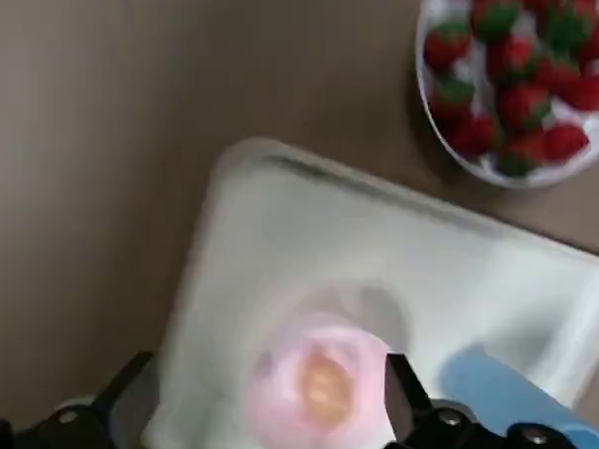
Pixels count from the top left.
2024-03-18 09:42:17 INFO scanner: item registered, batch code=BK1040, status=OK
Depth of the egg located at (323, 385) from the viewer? Approx. 30.6cm.
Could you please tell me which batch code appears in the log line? The batch code in the log line is BK1040.
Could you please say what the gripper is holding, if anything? Nothing, its jaws are open.
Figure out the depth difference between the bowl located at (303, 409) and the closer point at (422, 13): Approx. 4.7cm.
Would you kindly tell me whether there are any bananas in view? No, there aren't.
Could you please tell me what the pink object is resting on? The pink object is resting on the white tray.
